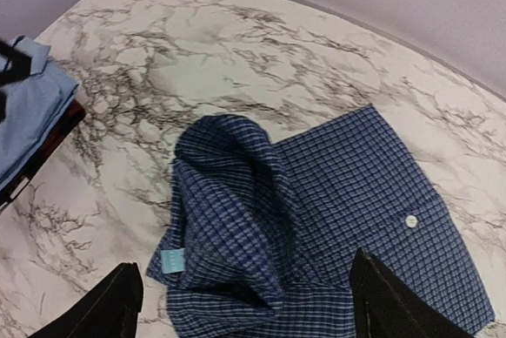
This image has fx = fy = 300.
| the navy cloth at [272, 219] offset left or right of the fingertips | right: 3.3 centimetres |
| gripper approach offset of the navy cloth at [272, 219] | 14.6 centimetres |
